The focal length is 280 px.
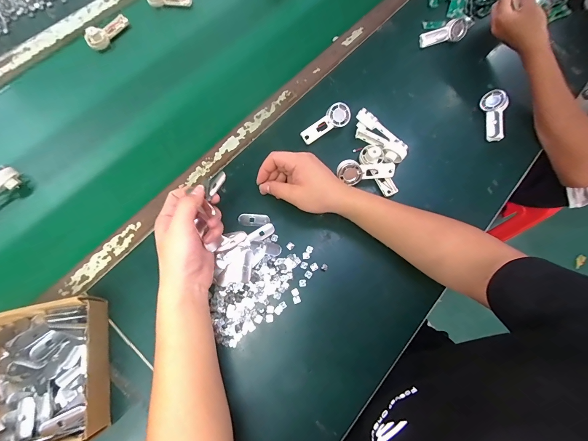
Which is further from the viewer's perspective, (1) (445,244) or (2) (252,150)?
(2) (252,150)

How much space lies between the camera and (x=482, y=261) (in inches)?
14.73

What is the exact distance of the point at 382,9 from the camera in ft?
1.942

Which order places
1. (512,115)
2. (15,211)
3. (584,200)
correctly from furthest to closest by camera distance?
1. (584,200)
2. (512,115)
3. (15,211)

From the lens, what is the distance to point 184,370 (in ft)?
1.041

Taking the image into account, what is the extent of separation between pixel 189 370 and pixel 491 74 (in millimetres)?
736

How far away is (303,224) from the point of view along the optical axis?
1.513 feet

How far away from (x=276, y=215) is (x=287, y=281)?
108mm

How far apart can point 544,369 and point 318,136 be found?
40.7 centimetres

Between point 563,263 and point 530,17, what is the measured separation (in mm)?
1640

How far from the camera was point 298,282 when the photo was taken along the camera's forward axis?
432 millimetres

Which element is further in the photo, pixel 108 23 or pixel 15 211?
pixel 108 23

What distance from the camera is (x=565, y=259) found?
1519 millimetres

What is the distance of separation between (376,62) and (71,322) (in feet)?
2.182

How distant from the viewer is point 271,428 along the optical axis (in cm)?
37.2

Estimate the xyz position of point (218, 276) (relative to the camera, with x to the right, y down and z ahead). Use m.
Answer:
(-0.113, 0.085, 0.427)

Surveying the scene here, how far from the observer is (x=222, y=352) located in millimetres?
397

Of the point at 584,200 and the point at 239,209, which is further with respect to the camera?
the point at 584,200

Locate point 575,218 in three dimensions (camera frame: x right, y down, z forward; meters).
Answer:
(1.265, -0.008, 1.273)

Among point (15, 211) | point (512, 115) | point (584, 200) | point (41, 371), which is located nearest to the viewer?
point (41, 371)

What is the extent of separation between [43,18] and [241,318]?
2.344ft

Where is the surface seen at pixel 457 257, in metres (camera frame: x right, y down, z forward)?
(0.222, 0.050, 0.385)

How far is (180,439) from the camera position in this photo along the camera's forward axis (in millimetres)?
295
